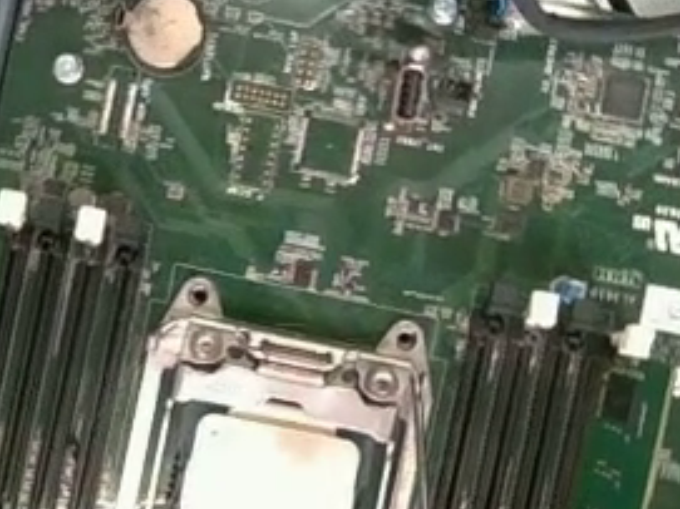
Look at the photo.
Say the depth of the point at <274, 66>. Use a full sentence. The point at <274, 66> has a depth from the camera of 26 cm.
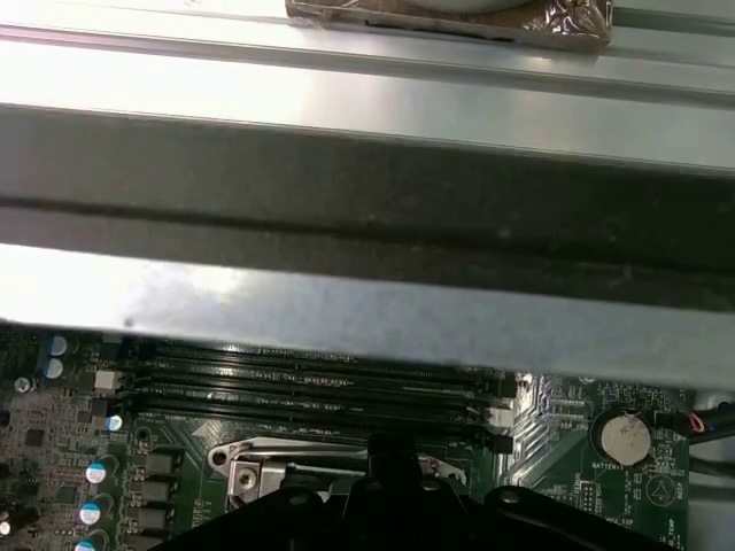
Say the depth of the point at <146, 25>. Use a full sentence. The point at <146, 25> has a depth from the camera of 22 cm.
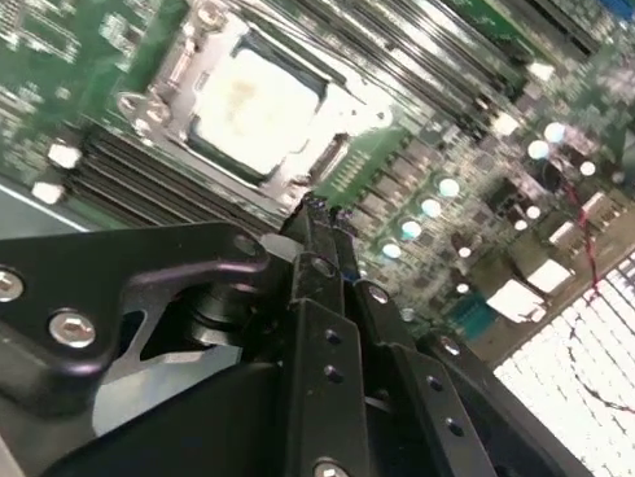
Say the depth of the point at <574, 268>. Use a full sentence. The point at <574, 268> has a depth from the camera of 25 cm.
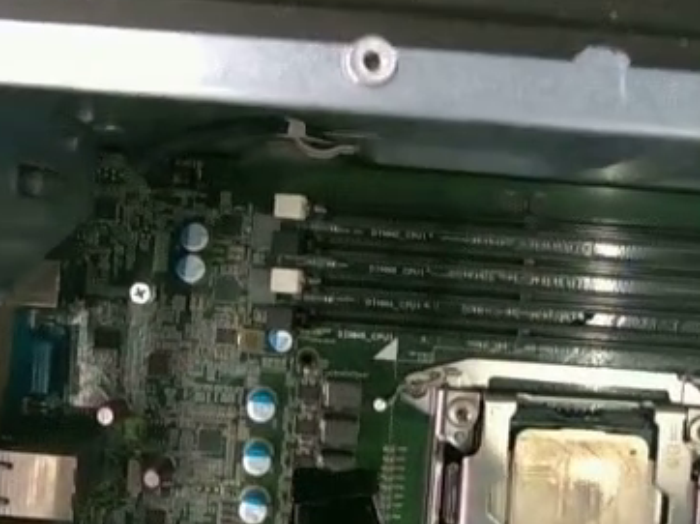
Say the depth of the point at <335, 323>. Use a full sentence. The point at <335, 323> has a depth from the camera of 22 cm.
